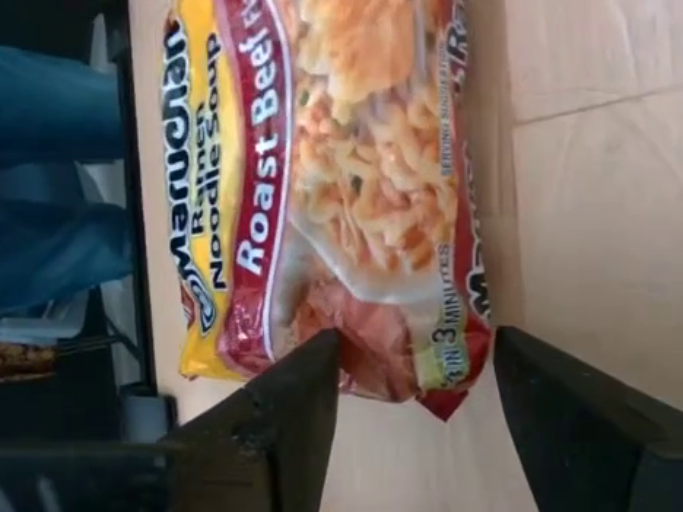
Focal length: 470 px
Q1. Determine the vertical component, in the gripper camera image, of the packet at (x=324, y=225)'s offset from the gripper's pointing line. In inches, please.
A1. 1.1 inches up

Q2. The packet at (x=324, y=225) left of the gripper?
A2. yes

